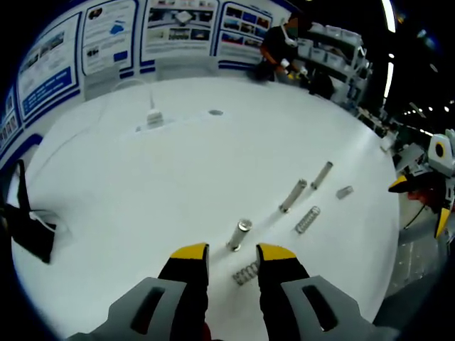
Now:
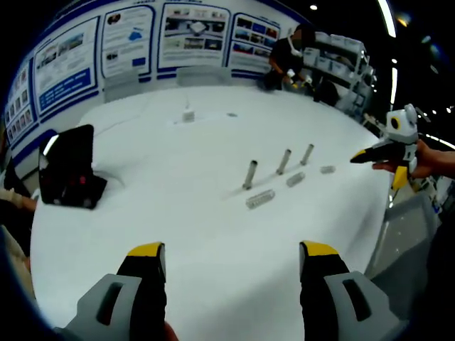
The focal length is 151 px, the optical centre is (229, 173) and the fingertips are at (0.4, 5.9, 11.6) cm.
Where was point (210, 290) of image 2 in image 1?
out of view
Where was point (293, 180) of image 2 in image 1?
[306, 221]
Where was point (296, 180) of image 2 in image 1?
[310, 219]
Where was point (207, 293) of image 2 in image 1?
out of view
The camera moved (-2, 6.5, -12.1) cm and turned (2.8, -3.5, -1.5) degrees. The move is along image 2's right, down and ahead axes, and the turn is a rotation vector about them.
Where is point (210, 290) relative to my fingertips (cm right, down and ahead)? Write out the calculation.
Match in image 1: out of view, so can't triangulate
Depth by eye ≈ 14.1 cm
Right of the camera ≈ -2.3 cm
Down from the camera ≈ 14.0 cm
From the fingertips = (right, down, depth) − fingertips = (-2.3, 14.0, 14.1) − (0.4, 5.9, 11.6) = (-2.7, 8.1, 2.5) cm
Is that point where the fingertips would close? no
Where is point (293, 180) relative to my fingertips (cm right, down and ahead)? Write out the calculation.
Match in image 1: (306, 221)
Lens distortion: too large to triangulate
Depth by eye ≈ 29.0 cm
Right of the camera ≈ 13.1 cm
Down from the camera ≈ 1.4 cm
From the fingertips = (right, down, depth) − fingertips = (13.1, 1.4, 29.0) − (0.4, 5.9, 11.6) = (12.7, -4.5, 17.4) cm
Is that point where the fingertips would close? no
